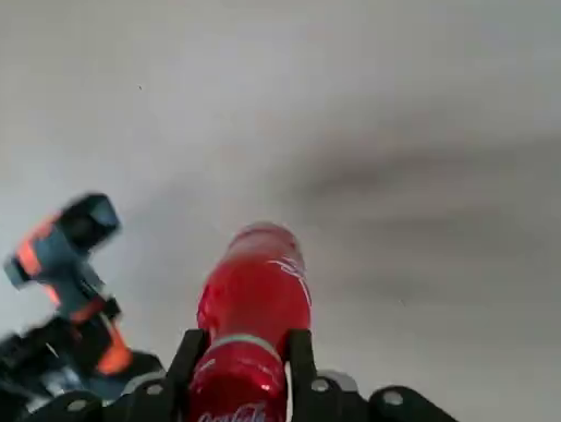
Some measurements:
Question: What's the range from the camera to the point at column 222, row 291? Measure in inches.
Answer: 6.7 in

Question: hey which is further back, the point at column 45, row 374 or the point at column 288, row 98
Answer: The point at column 288, row 98

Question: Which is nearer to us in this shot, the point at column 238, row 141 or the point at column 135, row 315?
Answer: The point at column 238, row 141

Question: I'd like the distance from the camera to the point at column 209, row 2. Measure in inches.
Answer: 18.8 in

